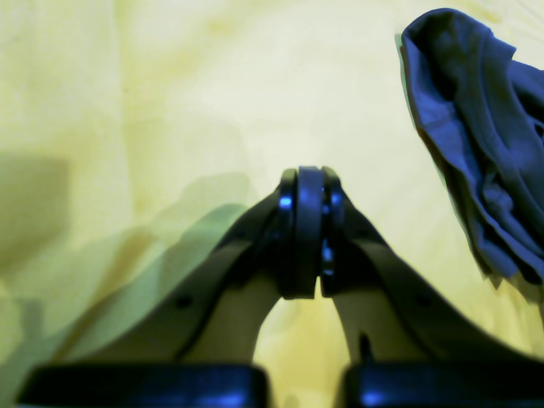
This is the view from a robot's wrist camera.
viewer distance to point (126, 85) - 5.6 inches
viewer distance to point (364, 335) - 3.1 inches
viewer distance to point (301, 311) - 6.4 inches
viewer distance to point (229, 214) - 6.0 inches
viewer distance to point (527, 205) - 10.2 inches
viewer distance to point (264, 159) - 6.6 inches
